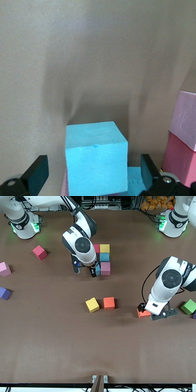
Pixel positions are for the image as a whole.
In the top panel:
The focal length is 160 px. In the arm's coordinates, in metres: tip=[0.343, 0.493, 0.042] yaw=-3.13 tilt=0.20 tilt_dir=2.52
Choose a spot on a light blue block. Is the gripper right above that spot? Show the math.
Light blue block: pixel (96, 157)
Where the gripper would land: (94, 156)
Error right in the picture ≈ 0.000 m
Error up in the picture ≈ 0.008 m
Picture right, in the arm's axes = (cos(yaw), sin(yaw)) = (cos(-3.13), sin(-3.13)) = (-1.000, -0.012)
Picture up, in the arm's axes = (-sin(yaw), cos(yaw)) = (0.012, -1.000)
Move = error right × picture right + error up × picture up = 0.000 × (-1.000, -0.012) + 0.008 × (0.012, -1.000) = (0.000, -0.008) m
Target = tip + move = (0.343, 0.493) + (0.000, -0.008) = (0.343, 0.485) m
Length of the move = √(0.000² + (-0.008)²) = 0.008 m
Lined up (within 0.02 m)? 0.008 < 0.02, so yes
